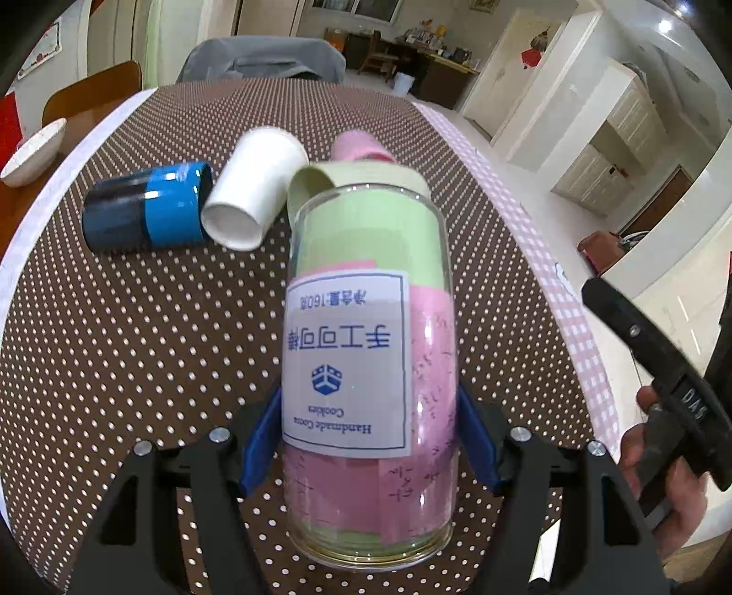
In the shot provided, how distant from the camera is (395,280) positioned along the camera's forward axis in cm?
7.7

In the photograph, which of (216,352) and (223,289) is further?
(223,289)

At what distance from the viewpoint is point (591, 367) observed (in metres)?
0.265

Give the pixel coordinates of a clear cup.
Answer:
(368, 366)

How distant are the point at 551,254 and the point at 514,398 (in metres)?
0.265

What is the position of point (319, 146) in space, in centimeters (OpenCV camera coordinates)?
(-6.2, -20.6, 31.5)

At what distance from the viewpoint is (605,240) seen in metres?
1.829

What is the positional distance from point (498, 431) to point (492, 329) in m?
0.190

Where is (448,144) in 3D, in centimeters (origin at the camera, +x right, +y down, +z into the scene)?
(14.3, -29.1, 43.0)

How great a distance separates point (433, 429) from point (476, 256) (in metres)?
0.252

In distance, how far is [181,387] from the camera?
0.473ft

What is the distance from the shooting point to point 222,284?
18.8 centimetres

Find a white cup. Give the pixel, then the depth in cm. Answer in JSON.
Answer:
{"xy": [254, 187], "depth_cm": 17.3}

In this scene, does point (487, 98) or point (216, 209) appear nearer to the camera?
point (216, 209)

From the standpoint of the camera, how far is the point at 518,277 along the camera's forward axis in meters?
0.292

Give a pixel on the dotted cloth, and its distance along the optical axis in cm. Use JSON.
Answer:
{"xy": [137, 343], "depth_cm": 14.4}

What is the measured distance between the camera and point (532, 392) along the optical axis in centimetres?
21.9

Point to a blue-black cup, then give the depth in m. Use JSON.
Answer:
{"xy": [146, 212], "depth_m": 0.141}

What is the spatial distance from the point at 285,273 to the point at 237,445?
6.20 inches

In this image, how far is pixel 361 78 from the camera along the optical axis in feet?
9.543

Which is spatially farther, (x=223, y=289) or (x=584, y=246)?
(x=584, y=246)
